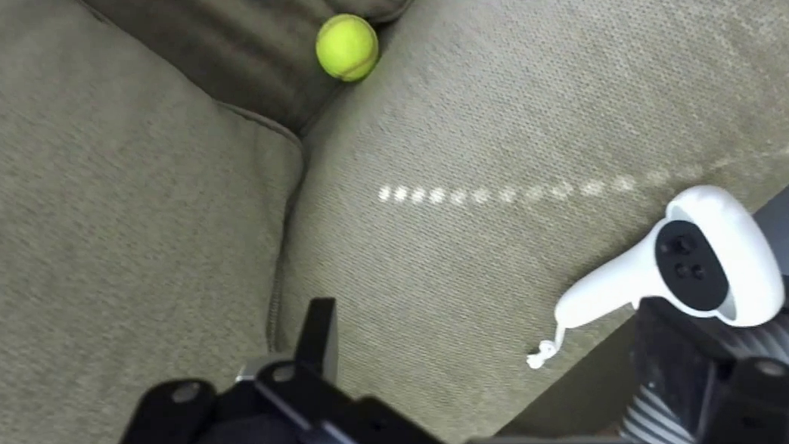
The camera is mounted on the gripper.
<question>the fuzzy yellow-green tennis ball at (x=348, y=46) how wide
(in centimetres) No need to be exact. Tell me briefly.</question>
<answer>Close to 6 centimeters.</answer>
